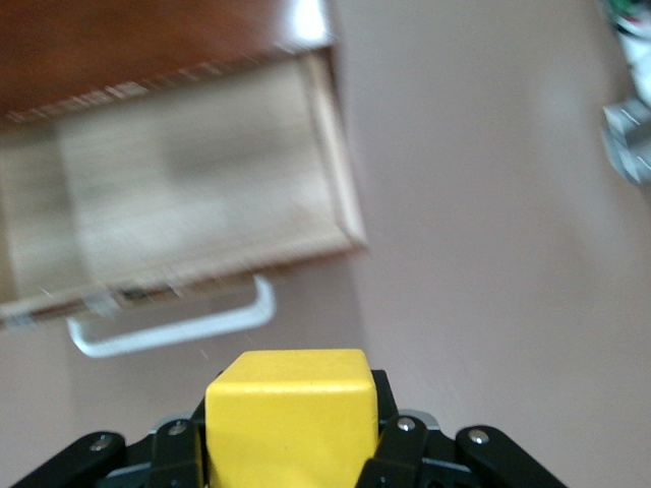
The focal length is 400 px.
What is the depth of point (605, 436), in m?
0.421
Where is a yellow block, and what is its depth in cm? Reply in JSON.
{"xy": [292, 414], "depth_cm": 11.3}
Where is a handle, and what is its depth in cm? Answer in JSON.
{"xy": [251, 315], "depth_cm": 31.3}
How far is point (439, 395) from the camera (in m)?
0.435
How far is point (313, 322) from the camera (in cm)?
45.1
